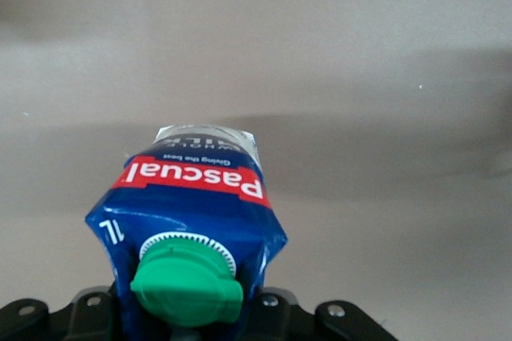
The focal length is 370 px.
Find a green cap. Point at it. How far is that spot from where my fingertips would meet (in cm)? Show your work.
Where the fingertips would meet: at (189, 285), depth ≈ 16.4 cm
Green cap: at (183, 283), depth ≈ 10.6 cm
Ahead = object depth − fingertip depth = 10.6 − 16.4 = -5.8 cm
Right of the fingertips ≈ 0.2 cm
Down from the fingertips ≈ -2.3 cm
Distance = √(ahead² + right² + down²) = √((-5.8)² + 0.2² + (-2.3)²) = 6.2 cm
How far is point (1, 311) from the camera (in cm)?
9.8
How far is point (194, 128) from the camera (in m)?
0.17
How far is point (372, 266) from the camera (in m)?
0.45
